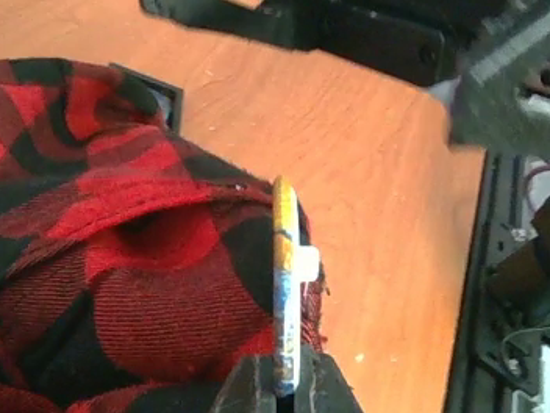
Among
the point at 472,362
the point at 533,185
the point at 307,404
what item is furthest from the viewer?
the point at 533,185

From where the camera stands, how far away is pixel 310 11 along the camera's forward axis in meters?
0.215

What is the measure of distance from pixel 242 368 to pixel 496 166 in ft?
2.357

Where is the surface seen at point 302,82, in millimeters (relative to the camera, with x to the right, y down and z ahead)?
(30, -135, 659)

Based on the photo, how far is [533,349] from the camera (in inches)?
22.11

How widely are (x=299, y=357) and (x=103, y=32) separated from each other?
1.723 feet

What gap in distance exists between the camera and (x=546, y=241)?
53.2 centimetres

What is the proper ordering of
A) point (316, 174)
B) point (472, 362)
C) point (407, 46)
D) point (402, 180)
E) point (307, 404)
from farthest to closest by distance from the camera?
point (402, 180)
point (316, 174)
point (472, 362)
point (407, 46)
point (307, 404)

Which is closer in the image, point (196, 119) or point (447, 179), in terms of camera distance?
point (196, 119)

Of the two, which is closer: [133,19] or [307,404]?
[307,404]

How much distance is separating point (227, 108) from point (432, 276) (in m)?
0.247

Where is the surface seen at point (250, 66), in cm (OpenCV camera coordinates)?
(-2.5, -14.6, 63.0)

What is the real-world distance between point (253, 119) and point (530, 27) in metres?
0.478

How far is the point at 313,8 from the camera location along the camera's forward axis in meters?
0.216

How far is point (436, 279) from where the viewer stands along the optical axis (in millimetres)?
574

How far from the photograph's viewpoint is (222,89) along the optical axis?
0.585 meters

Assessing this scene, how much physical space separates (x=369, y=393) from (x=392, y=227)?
0.584ft

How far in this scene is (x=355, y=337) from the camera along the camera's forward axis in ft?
1.591

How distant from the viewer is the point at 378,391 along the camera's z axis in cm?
46.5

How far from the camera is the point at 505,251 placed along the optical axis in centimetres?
63.5

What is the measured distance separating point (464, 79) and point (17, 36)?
1.549 feet

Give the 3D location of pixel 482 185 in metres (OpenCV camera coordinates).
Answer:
(0.242, -0.025, 0.714)

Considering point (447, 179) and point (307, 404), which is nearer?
point (307, 404)
